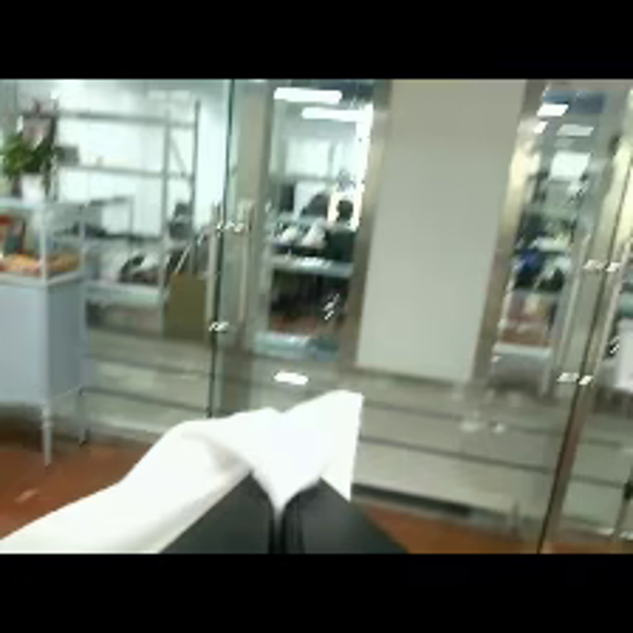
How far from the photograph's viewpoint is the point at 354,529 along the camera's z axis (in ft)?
0.468
